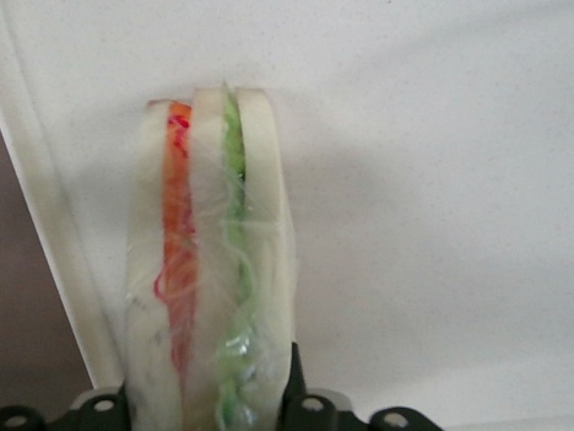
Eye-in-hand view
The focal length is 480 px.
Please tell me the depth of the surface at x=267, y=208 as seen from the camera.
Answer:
13.3 centimeters
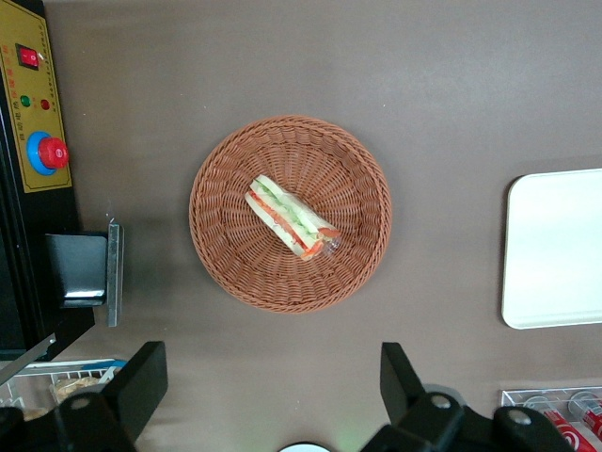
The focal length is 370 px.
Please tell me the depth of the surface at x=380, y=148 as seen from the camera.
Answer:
55.8 centimeters
